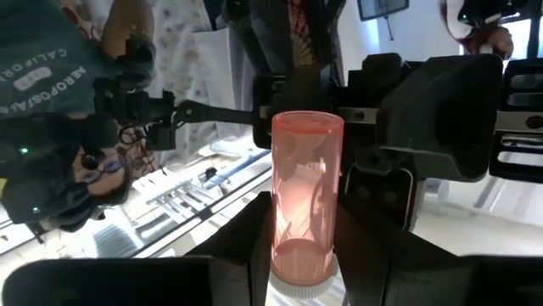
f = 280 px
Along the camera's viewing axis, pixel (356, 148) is 181 mm out.
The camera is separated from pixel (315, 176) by 86 mm.
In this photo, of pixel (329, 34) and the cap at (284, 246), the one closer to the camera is the cap at (284, 246).
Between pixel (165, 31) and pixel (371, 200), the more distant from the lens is pixel (165, 31).
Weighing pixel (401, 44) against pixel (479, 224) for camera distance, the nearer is pixel (479, 224).
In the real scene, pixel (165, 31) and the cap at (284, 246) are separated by 2188 mm, point to point.
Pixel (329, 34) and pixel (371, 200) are 465 mm apart.
